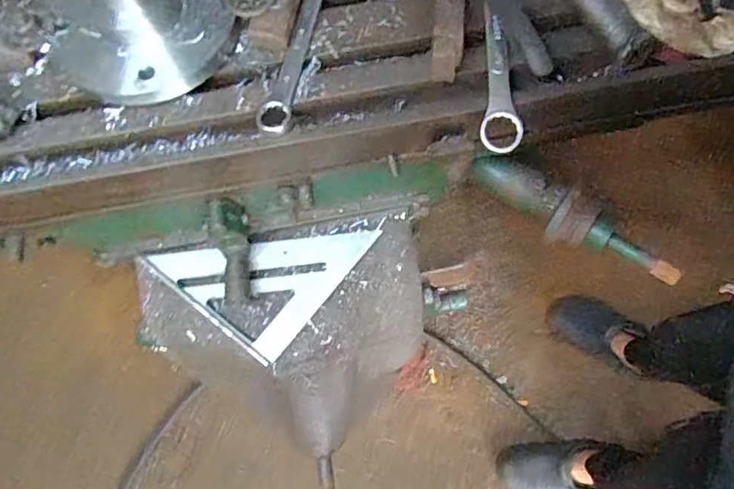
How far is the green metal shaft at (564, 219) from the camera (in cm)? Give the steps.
Opposite edges: (471, 170), (680, 271)
Real size ≈ 22.2 cm
Apparent size = √((680 − 471)² + (271 − 170)²) = 232 px
Focal length ≈ 570 px
Distance = focal length × real size / apparent size = 570 × 22.2 / 232 = 54.5 cm
